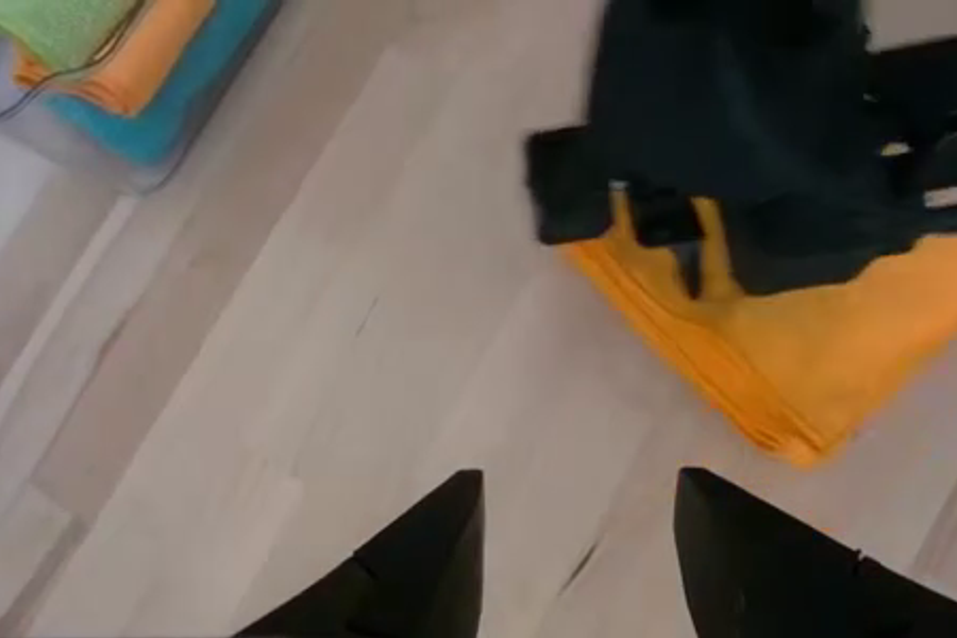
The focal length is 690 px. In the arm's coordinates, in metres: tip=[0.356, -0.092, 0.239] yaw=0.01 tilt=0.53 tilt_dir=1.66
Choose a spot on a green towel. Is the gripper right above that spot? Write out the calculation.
Green towel: pixel (49, 35)
Where the gripper would land: (558, 515)
Gap right in the image ≈ -0.234 m
Gap up in the image ≈ 0.221 m
Image right, in the arm's axes = (cos(yaw), sin(yaw)) = (cos(0.01), sin(0.01)) = (1.000, 0.010)
Image up, in the arm's axes = (-sin(yaw), cos(yaw)) = (-0.010, 1.000)
Move = gap right × image right + gap up × image up = -0.234 × (1.000, 0.010) + 0.221 × (-0.010, 1.000) = (-0.236, 0.219) m
New position = tip + move = (0.356, -0.092) + (-0.236, 0.219) = (0.120, 0.127) m
Distance to move = √((-0.236)² + 0.219²) = 0.322 m
Lined up (within 0.02 m)? 0.322 ≥ 0.02, so no
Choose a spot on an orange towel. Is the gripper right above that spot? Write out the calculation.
Orange towel: pixel (120, 86)
Where the gripper would land: (558, 515)
Gap right in the image ≈ -0.211 m
Gap up in the image ≈ 0.208 m
Image right, in the arm's axes = (cos(yaw), sin(yaw)) = (cos(0.01), sin(0.01)) = (1.000, 0.010)
Image up, in the arm's axes = (-sin(yaw), cos(yaw)) = (-0.010, 1.000)
Move = gap right × image right + gap up × image up = -0.211 × (1.000, 0.010) + 0.208 × (-0.010, 1.000) = (-0.213, 0.206) m
New position = tip + move = (0.356, -0.092) + (-0.213, 0.206) = (0.143, 0.114) m
Distance to move = √((-0.213)² + 0.206²) = 0.296 m
Lined up (within 0.02 m)? 0.296 ≥ 0.02, so no
